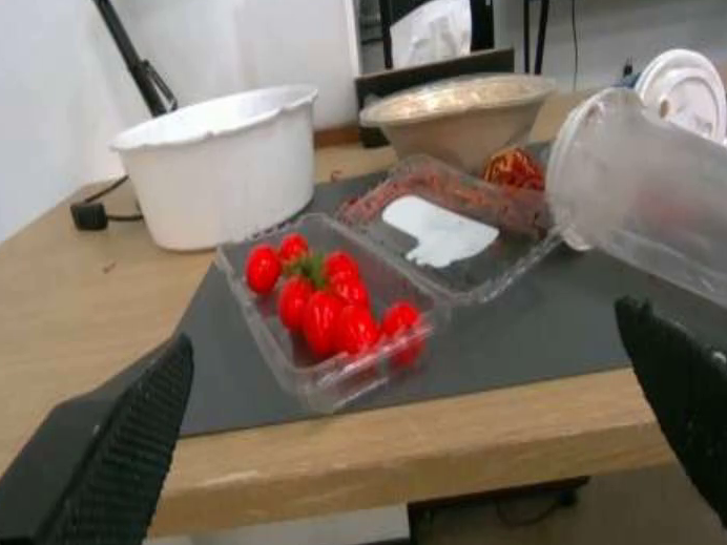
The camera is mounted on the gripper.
What depth does the camera see the spot at pixel (688, 214) at (centimeters)? Just the number. 27.7
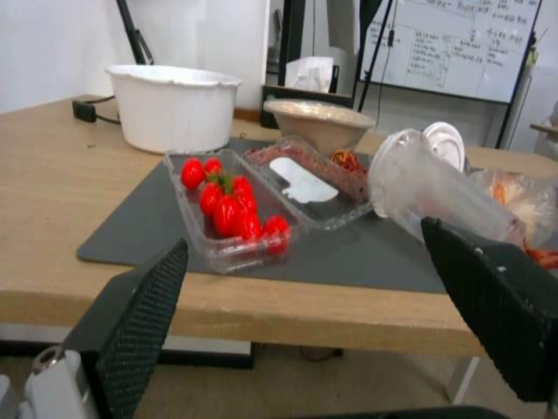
What depth does the camera see the spot at pixel (431, 311) at (centimeters)? Just the number. 22.7
